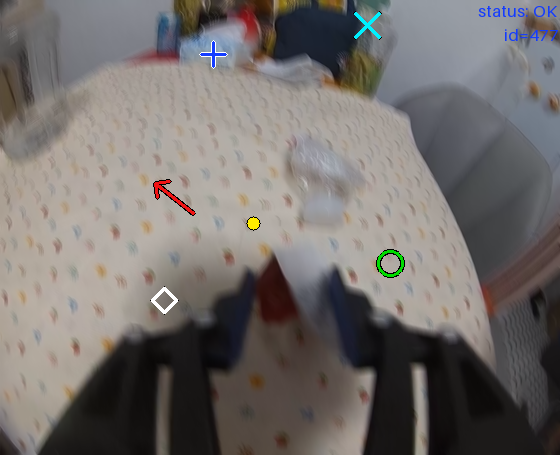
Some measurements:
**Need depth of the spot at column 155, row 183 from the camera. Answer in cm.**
18 cm

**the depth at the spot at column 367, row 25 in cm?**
34 cm

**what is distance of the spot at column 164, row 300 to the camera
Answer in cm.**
13 cm

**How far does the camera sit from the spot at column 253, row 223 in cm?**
18 cm

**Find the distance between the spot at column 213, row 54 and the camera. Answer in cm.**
35 cm

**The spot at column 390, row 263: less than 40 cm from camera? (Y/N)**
Y

